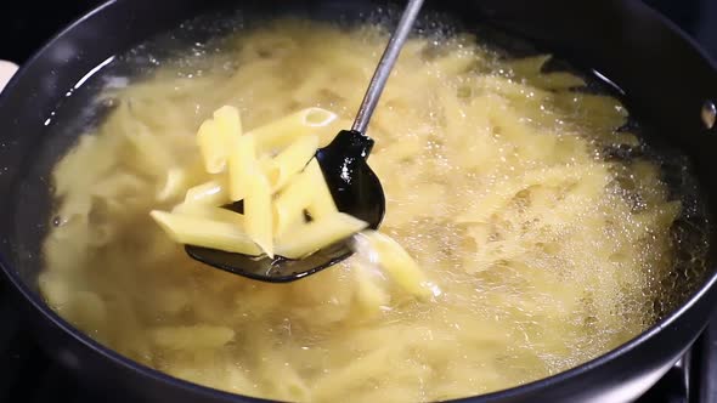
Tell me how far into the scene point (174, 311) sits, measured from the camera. 0.547 metres
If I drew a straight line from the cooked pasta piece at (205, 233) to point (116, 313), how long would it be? 0.051 metres
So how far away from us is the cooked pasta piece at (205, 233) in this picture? 0.545 metres
